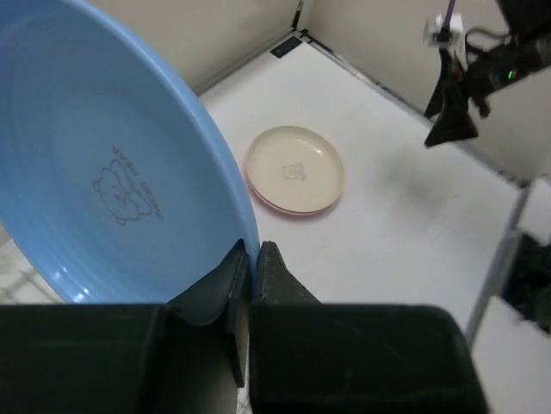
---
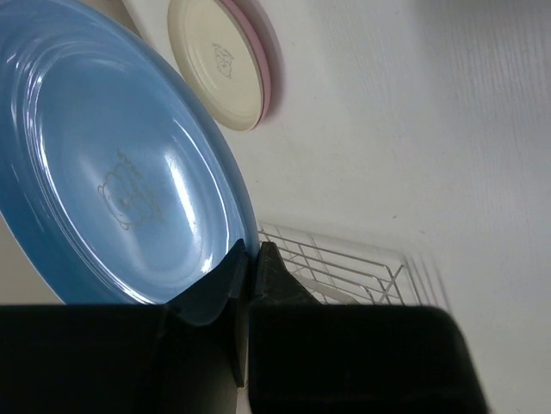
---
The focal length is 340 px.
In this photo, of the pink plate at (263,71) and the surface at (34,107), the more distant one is the pink plate at (263,71).
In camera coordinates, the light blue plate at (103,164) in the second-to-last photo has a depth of 18.1 cm.
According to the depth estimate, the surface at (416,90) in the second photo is 30.5 cm from the camera.
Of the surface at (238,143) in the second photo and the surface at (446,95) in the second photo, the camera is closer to the surface at (446,95) in the second photo.
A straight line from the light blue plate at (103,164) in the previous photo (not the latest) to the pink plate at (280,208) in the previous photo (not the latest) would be 46.8 cm long.
